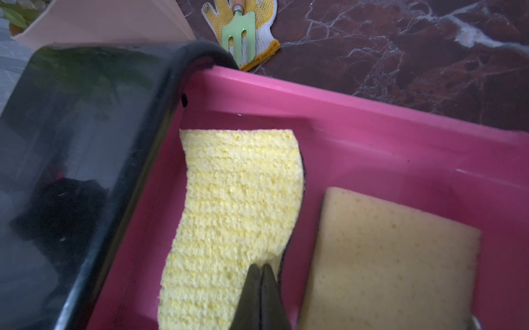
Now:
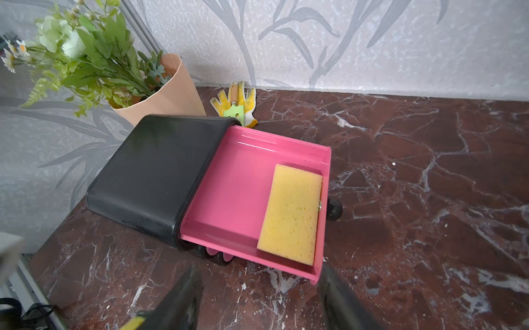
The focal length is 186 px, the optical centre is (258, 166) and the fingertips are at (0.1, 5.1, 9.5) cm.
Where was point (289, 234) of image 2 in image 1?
out of view
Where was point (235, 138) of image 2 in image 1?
[217, 102]
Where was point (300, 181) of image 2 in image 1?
[408, 248]
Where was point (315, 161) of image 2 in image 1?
[438, 165]
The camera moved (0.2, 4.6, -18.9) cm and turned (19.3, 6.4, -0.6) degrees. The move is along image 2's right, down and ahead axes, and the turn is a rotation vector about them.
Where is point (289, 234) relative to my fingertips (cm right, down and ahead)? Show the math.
Same point in image 1: out of view, so can't triangulate
Depth by eye ≈ 23.7 cm
Right of the camera ≈ 4.0 cm
Down from the camera ≈ 8.1 cm
Offset = (right, down, depth) - fingertips = (4.0, 8.1, 23.7) - (0.1, 5.1, 9.5) = (3.9, 3.0, 14.2) cm
Would the fingertips close on that exact spot? no
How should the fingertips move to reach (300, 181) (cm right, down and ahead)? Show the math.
Same point in image 1: (408, 248)
Lens distortion: small
Corrected for the turn = (408, 248) rotated by (-19.3, -6.4, 0.6) degrees = (405, 329)
Parallax in y = 329 - 181 = 148 px
Pixels from centre = 329 - 166 = 163 px
Depth = (focal length · move down - pixels from centre · move ahead) / parallax = (186 · 4.6 - 163 · (-18.9)) / 148 = (855.6 - (-3080.7)) / 148 = 3936.3 / 148 = 26.6 cm
Right of the camera = (x - centre x) · depth / focal length = (300 - 258) · 26.6 / 186 = 6.0 cm
Down from the camera = (y - centre y) · depth / focal length = (181 - 166) · 26.6 / 186 = 2.1 cm
Offset = (right, down, depth) - fingertips = (6.0, 2.1, 26.6) - (0.1, 5.1, 9.5) = (5.9, -3.0, 17.1) cm
Would the fingertips close on that exact spot? no
